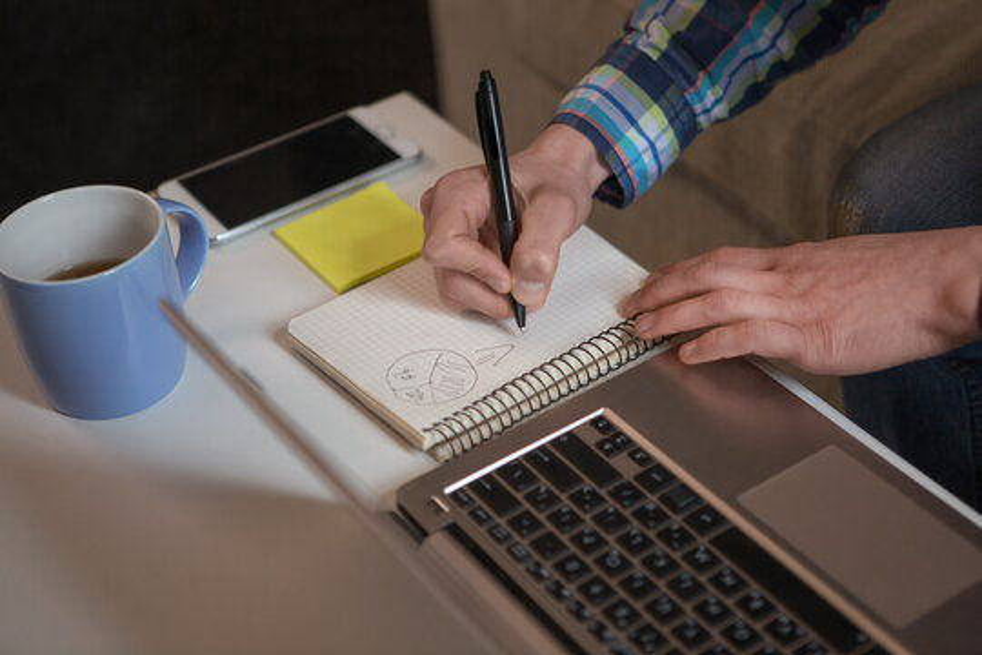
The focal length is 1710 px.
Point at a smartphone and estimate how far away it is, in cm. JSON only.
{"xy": [291, 171], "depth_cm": 97.7}
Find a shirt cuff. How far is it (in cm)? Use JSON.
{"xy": [630, 119], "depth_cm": 95.2}
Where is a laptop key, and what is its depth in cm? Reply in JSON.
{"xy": [586, 459], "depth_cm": 77.8}
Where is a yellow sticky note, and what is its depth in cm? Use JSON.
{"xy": [355, 237], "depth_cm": 92.6}
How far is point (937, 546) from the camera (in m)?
0.74
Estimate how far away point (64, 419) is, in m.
0.84
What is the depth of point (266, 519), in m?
0.79
